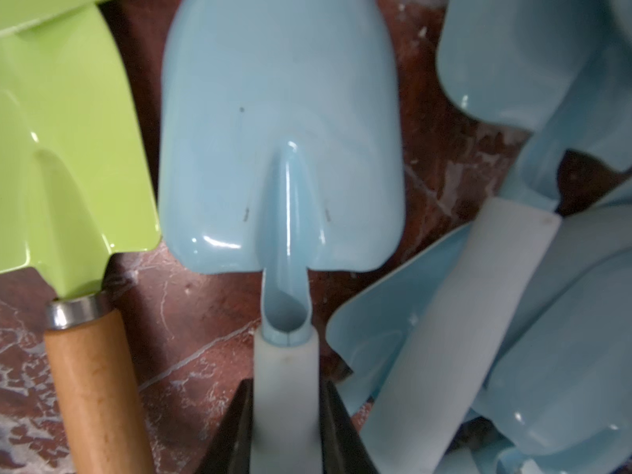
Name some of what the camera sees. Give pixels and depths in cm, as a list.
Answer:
- blue shovel (283, 123): 6.5 cm
- green shovel (29, 143): 6.8 cm
- tabletop (196, 324): 10.4 cm

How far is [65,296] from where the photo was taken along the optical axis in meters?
0.080

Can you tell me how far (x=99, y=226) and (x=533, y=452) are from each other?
166 mm

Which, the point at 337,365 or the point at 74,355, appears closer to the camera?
the point at 74,355

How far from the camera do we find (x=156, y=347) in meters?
0.104

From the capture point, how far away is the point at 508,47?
0.072 meters

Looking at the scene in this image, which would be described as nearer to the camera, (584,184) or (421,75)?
(421,75)

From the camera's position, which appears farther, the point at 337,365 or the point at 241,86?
the point at 337,365

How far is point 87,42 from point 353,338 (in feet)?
0.396

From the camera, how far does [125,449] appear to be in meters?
0.086

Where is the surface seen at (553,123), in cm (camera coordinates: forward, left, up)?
(7.7, -6.1, 2.7)

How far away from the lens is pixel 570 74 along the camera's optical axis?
73 millimetres

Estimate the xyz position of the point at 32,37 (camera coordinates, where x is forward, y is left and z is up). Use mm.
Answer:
(62, 76, 50)

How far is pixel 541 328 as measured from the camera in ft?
0.324

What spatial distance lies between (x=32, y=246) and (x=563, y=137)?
0.520 ft

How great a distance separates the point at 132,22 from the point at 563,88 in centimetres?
11.7

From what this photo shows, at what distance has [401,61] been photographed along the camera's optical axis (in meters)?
0.088

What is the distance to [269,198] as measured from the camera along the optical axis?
0.068 metres
